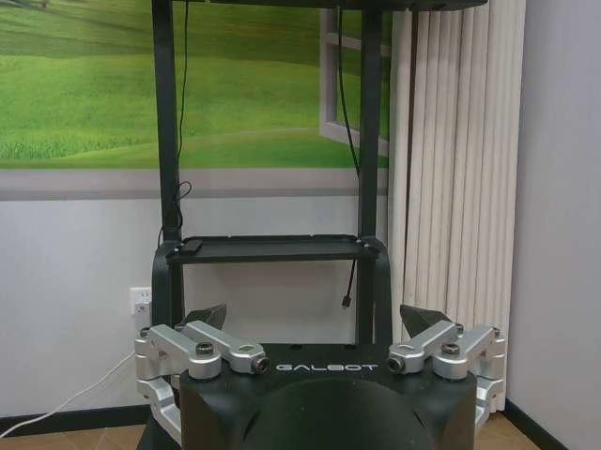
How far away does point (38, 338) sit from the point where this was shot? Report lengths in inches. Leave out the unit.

40.5

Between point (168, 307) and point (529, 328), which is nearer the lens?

point (168, 307)

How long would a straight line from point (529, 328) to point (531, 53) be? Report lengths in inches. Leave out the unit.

29.9

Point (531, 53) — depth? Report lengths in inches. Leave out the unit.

38.7

